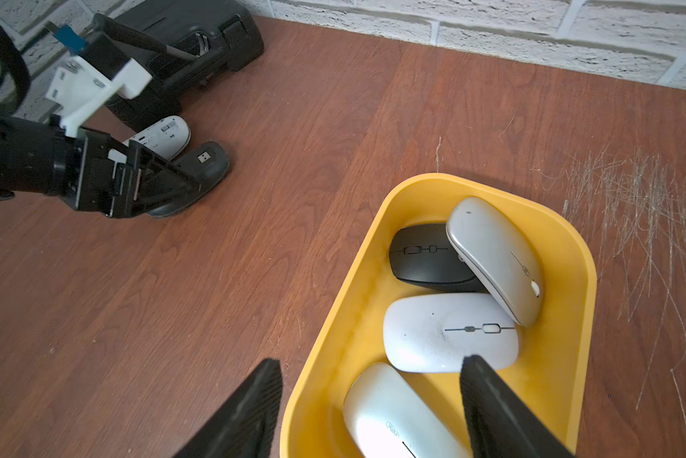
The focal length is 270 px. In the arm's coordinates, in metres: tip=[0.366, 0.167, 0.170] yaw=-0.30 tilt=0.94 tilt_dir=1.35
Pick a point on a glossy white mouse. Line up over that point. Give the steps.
Glossy white mouse: at (388, 417)
Where the gripper would land: (390, 370)
Offset right in the picture ~ -0.002 m
Offset up in the picture ~ -0.030 m
Picture right, in the arm's axes = (cos(yaw), sin(yaw)) = (cos(-0.30), sin(-0.30)) = (0.955, -0.296)
Picture up, in the arm's axes = (-sin(yaw), cos(yaw)) = (0.296, 0.955)
Move = offset right * picture right + offset up * picture up = -0.002 * (0.955, -0.296) + (-0.030) * (0.296, 0.955) = (-0.011, -0.028) m
Goal = tip + move = (0.366, 0.167) + (-0.011, -0.028) = (0.355, 0.139) m
Distance to move = sqrt((-0.011)**2 + (-0.028)**2) = 0.030 m
Already lined up (within 0.02 m)? 0.030 >= 0.02, so no
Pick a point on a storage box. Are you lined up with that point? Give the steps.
Storage box: at (585, 275)
Where the gripper would land: (390, 370)
Offset right in the picture ~ 0.141 m
Offset up in the picture ~ 0.057 m
Picture right, in the arm's axes = (cos(yaw), sin(yaw)) = (cos(-0.30), sin(-0.30)) = (0.955, -0.296)
Picture up, in the arm's axes = (-sin(yaw), cos(yaw)) = (0.296, 0.955)
Move = offset right * picture right + offset up * picture up = 0.141 * (0.955, -0.296) + 0.057 * (0.296, 0.955) = (0.152, 0.013) m
Goal = tip + move = (0.366, 0.167) + (0.152, 0.013) = (0.518, 0.180) m
Distance to move = sqrt(0.152**2 + 0.013**2) = 0.153 m
Lined up (within 0.02 m)? 0.153 >= 0.02, so no
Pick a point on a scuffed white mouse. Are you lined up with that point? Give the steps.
Scuffed white mouse: at (446, 333)
Where the gripper would land: (390, 370)
Offset right in the picture ~ 0.047 m
Offset up in the picture ~ 0.025 m
Picture right, in the arm's axes = (cos(yaw), sin(yaw)) = (cos(-0.30), sin(-0.30)) = (0.955, -0.296)
Picture up, in the arm's axes = (-sin(yaw), cos(yaw)) = (0.296, 0.955)
Move = offset right * picture right + offset up * picture up = 0.047 * (0.955, -0.296) + 0.025 * (0.296, 0.955) = (0.052, 0.010) m
Goal = tip + move = (0.366, 0.167) + (0.052, 0.010) = (0.418, 0.177) m
Distance to move = sqrt(0.052**2 + 0.010**2) = 0.053 m
Lined up (within 0.02 m)? 0.053 >= 0.02, so no
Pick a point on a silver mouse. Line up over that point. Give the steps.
Silver mouse: at (492, 258)
Where the gripper would land: (390, 370)
Offset right in the picture ~ 0.083 m
Offset up in the picture ~ 0.074 m
Picture right, in the arm's axes = (cos(yaw), sin(yaw)) = (cos(-0.30), sin(-0.30)) = (0.955, -0.296)
Picture up, in the arm's axes = (-sin(yaw), cos(yaw)) = (0.296, 0.955)
Move = offset right * picture right + offset up * picture up = 0.083 * (0.955, -0.296) + 0.074 * (0.296, 0.955) = (0.101, 0.046) m
Goal = tip + move = (0.366, 0.167) + (0.101, 0.046) = (0.467, 0.213) m
Distance to move = sqrt(0.101**2 + 0.046**2) = 0.111 m
Already lined up (within 0.02 m)? 0.111 >= 0.02, so no
